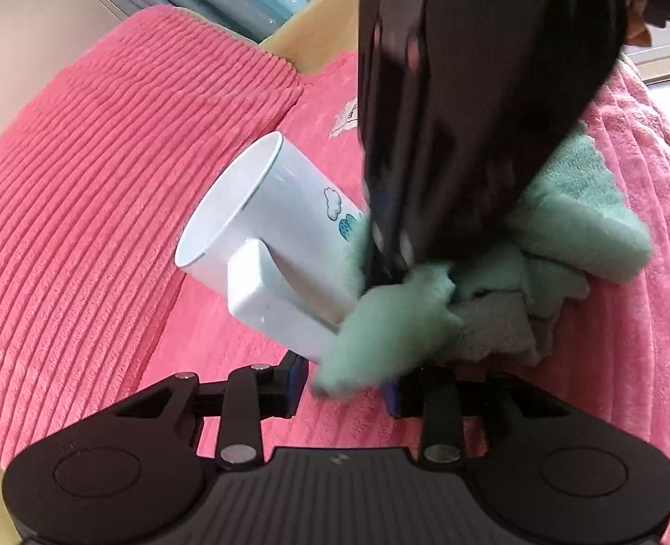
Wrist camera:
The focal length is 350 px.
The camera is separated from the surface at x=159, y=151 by 50.1 centimeters.
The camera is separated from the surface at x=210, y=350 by 32.1 centimeters.
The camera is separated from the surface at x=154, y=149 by 49.5 centimeters.
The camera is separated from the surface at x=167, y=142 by 51.2 centimeters.
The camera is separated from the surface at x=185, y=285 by 49.5 centimeters.
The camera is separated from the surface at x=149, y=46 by 53.4 centimeters.
